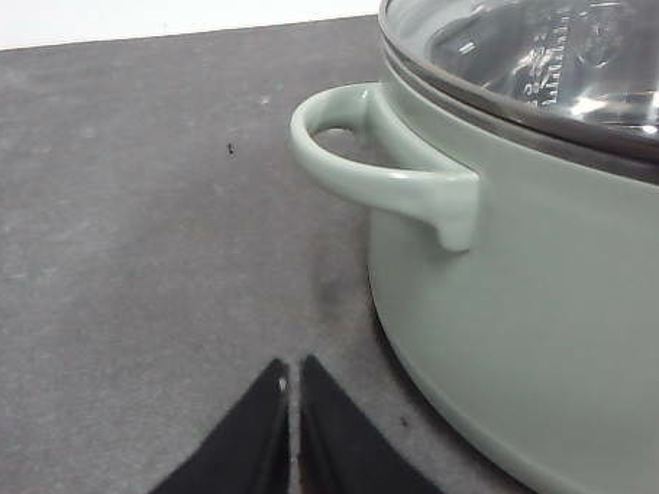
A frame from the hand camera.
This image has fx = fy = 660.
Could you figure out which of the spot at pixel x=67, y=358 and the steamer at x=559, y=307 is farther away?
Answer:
spot at pixel x=67, y=358
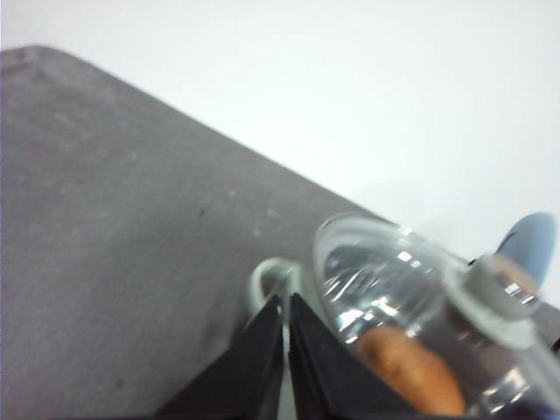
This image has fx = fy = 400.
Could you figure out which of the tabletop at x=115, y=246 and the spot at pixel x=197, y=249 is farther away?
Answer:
spot at pixel x=197, y=249
